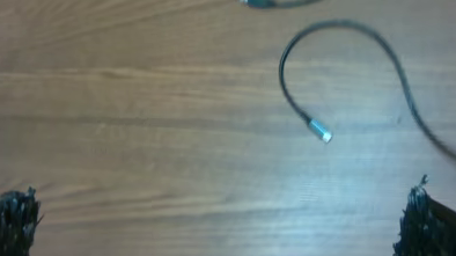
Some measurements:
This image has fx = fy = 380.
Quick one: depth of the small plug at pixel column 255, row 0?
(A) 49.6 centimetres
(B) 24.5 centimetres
(A)
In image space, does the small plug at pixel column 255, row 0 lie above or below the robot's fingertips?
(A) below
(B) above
(B)
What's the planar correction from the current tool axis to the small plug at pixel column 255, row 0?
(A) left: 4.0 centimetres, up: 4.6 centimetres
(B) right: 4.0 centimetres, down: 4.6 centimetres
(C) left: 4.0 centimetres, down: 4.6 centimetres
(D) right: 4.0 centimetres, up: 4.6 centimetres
(B)
